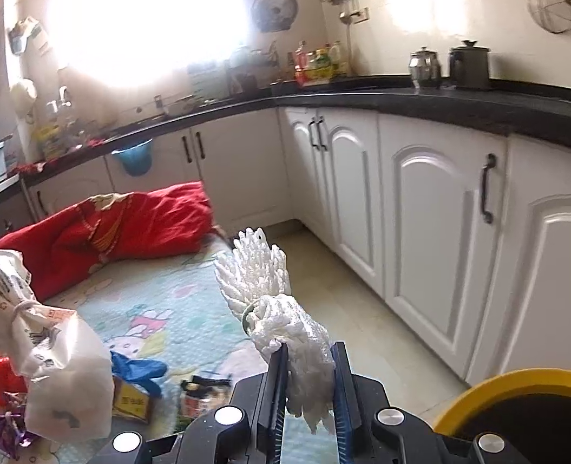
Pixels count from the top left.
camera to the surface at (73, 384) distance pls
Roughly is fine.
Roughly 12 cm.
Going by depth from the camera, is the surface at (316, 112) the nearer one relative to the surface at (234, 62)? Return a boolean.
true
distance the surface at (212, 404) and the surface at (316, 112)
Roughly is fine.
Around 107 cm, point to point.
